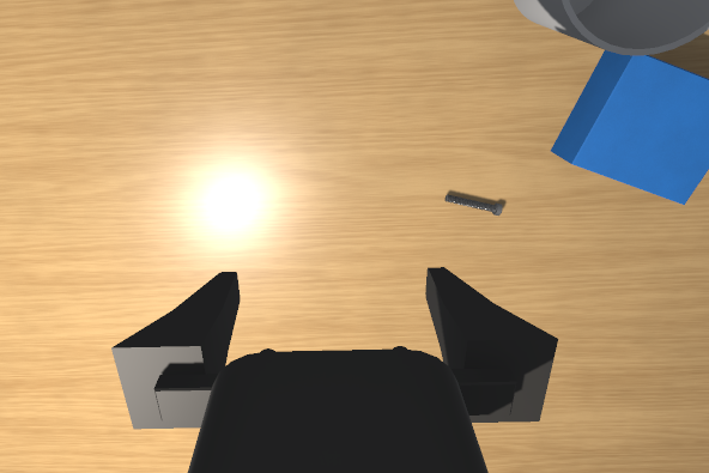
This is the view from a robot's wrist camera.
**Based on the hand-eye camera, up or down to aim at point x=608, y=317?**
down

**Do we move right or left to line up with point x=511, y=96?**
right

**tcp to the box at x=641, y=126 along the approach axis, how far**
14.8 centimetres

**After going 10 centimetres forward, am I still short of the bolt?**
yes

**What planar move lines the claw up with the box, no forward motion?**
right by 20.2 centimetres, then up by 2.3 centimetres

